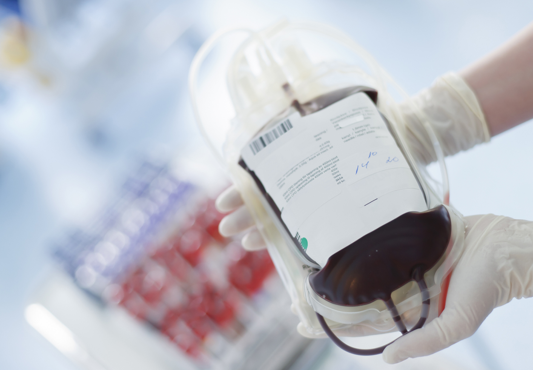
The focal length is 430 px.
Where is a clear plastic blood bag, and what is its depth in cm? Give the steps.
Location: (333, 181)
Edge pixels: (258, 31), (410, 330)
Span in pixels = sqrt((410 - 258)^2 + (330 - 31)^2) = 335 px
Actual span: about 19.5 cm
Depth = focal length * actual span / span in pixels = 430 * 19.5 / 335 = 25.0 cm
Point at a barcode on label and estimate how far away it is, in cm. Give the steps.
Location: (270, 136)
Edge pixels: (251, 150), (290, 122)
Span in pixels = sqrt((290 - 251)^2 + (150 - 122)^2) = 48 px
Actual span: about 2.8 cm
Depth = focal length * actual span / span in pixels = 430 * 2.8 / 48 = 25.1 cm
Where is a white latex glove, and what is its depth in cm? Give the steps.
Location: (442, 117)
Edge pixels: (220, 230), (476, 101)
Span in pixels = sqrt((476 - 220)^2 + (230 - 101)^2) = 287 px
Actual span: about 22.2 cm
Depth = focal length * actual span / span in pixels = 430 * 22.2 / 287 = 33.3 cm
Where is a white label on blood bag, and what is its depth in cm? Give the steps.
Location: (333, 174)
Edge pixels: (245, 146), (426, 206)
Span in pixels = sqrt((426 - 245)^2 + (206 - 146)^2) = 191 px
Actual span: about 10.7 cm
Depth = focal length * actual span / span in pixels = 430 * 10.7 / 191 = 24.1 cm
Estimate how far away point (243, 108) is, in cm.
30.6
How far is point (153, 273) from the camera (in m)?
0.442
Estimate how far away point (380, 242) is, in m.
0.219
